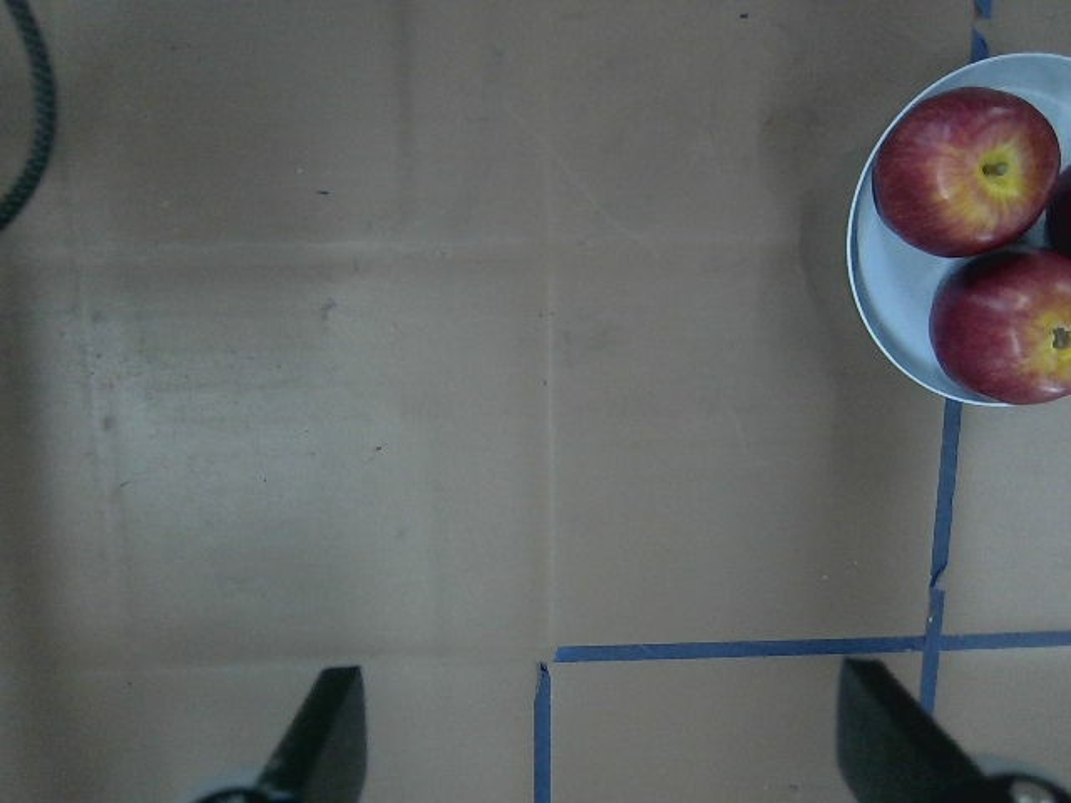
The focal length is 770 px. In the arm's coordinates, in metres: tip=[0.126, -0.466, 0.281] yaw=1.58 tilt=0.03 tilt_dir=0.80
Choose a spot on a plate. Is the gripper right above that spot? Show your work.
Plate: pixel (894, 305)
Going straight down, the gripper lands at: (550, 446)
Gap right in the picture ≈ 0.192 m
Gap up in the picture ≈ 0.076 m
Picture right, in the arm's axes = (cos(yaw), sin(yaw)) = (cos(1.58), sin(1.58)) = (-0.009, 1.000)
Picture up, in the arm's axes = (-sin(yaw), cos(yaw)) = (-1.000, -0.009)
Move = gap right × picture right + gap up × picture up = 0.192 × (-0.009, 1.000) + 0.076 × (-1.000, -0.009) = (-0.078, 0.191) m
Target = tip + move = (0.126, -0.466) + (-0.078, 0.191) = (0.048, -0.275) m
Distance to move = √((-0.078)² + 0.191²) = 0.206 m
Lined up (within 0.02 m)? 0.206 ≥ 0.02, so no
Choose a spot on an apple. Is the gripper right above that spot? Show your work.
Apple: pixel (968, 163)
Going straight down, the gripper lands at: (550, 446)
Gap right in the picture ≈ 0.190 m
Gap up in the picture ≈ 0.140 m
Picture right, in the arm's axes = (cos(yaw), sin(yaw)) = (cos(1.58), sin(1.58)) = (-0.009, 1.000)
Picture up, in the arm's axes = (-sin(yaw), cos(yaw)) = (-1.000, -0.009)
Move = gap right × picture right + gap up × picture up = 0.190 × (-0.009, 1.000) + 0.140 × (-1.000, -0.009) = (-0.142, 0.189) m
Target = tip + move = (0.126, -0.466) + (-0.142, 0.189) = (-0.016, -0.277) m
Distance to move = √((-0.142)² + 0.189²) = 0.236 m
Lined up (within 0.02 m)? 0.236 ≥ 0.02, so no
